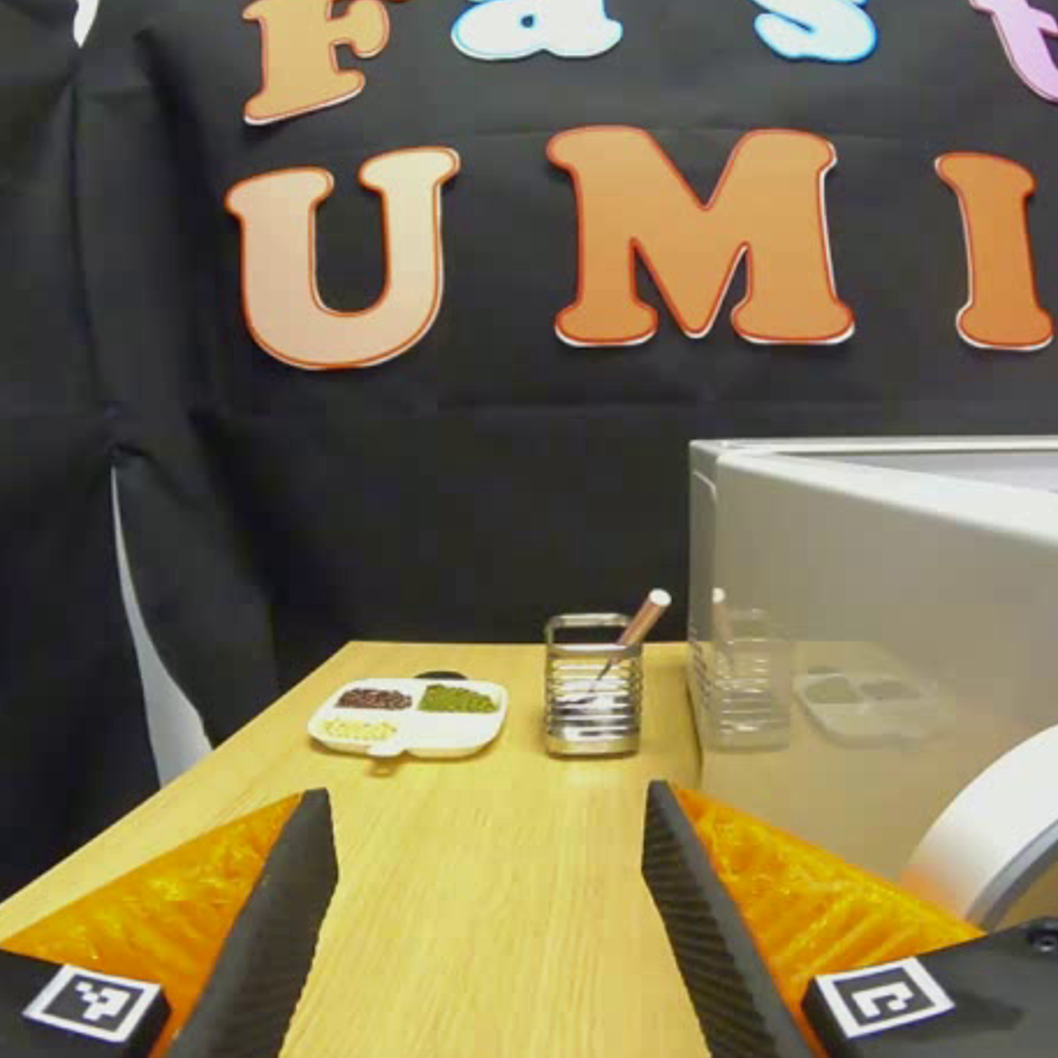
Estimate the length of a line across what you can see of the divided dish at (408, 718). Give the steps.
Physical size ≈ 16.8 cm
Edges: (313, 717), (505, 717)
Size in pixels = 505 - 313 = 192 px
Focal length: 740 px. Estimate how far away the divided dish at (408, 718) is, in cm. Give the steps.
Distance = focal length * physical size / size in pixels = 740 * 16.8 / 192 = 64.8 cm
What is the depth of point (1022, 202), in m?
0.725
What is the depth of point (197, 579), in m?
1.023
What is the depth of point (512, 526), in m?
0.924
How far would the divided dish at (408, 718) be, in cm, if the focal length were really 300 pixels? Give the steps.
Distance = focal length * physical size / size in pixels = 300 * 16.8 / 192 = 26.2 cm
